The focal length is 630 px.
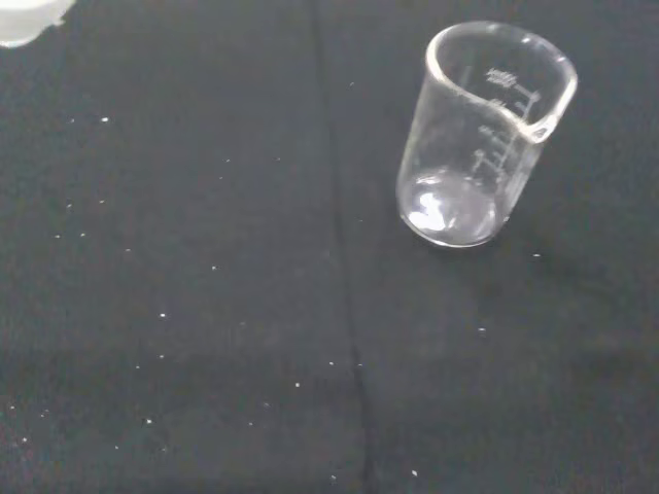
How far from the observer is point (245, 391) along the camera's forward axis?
0.281m

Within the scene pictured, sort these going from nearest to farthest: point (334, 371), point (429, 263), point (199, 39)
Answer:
point (334, 371)
point (429, 263)
point (199, 39)

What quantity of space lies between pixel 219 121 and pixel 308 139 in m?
0.055

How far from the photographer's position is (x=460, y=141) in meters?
0.298

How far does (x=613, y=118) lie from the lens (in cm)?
44.1

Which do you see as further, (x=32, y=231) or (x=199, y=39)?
(x=199, y=39)

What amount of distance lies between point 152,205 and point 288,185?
2.99 inches

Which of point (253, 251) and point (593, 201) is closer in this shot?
point (253, 251)

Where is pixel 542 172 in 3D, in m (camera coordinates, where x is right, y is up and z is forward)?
(0.132, 0.048, 0.397)

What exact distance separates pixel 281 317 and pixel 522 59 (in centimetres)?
17.5

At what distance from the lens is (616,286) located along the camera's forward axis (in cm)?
34.8

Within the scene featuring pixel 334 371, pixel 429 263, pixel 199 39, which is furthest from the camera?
pixel 199 39

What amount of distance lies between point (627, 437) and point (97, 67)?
0.367 metres

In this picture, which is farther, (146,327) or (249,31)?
(249,31)

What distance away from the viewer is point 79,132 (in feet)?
1.202

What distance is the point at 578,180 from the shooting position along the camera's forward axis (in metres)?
0.397

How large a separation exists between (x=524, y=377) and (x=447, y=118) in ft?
0.425

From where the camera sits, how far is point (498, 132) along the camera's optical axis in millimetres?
282

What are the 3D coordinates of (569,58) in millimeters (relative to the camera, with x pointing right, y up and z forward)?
(179, 144, 480)

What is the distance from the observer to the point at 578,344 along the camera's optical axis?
0.322 m

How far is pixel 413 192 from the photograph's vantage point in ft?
1.121

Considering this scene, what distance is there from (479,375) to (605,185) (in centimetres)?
17.1

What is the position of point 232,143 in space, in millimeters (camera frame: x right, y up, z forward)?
(-60, 63, 377)
